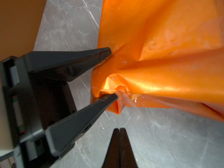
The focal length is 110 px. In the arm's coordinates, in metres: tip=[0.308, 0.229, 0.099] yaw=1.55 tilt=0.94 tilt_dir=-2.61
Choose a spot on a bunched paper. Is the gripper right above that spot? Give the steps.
Bunched paper: at (178, 42)
Where the gripper would land: (154, 123)
Offset right in the image ≈ 0.053 m
Offset up in the image ≈ 0.065 m
Image right, in the arm's axes = (cos(yaw), sin(yaw)) = (cos(1.55), sin(1.55)) = (0.021, 1.000)
Image up, in the arm's axes = (-sin(yaw), cos(yaw)) = (-1.000, 0.021)
Move = offset right × image right + offset up × image up = 0.053 × (0.021, 1.000) + 0.065 × (-1.000, 0.021) = (-0.064, 0.054) m
Goal = tip + move = (0.308, 0.229) + (-0.064, 0.054) = (0.244, 0.283) m
Distance to move = √((-0.064)² + 0.054²) = 0.084 m
Lined up (within 0.02 m)? 0.084 ≥ 0.02, so no
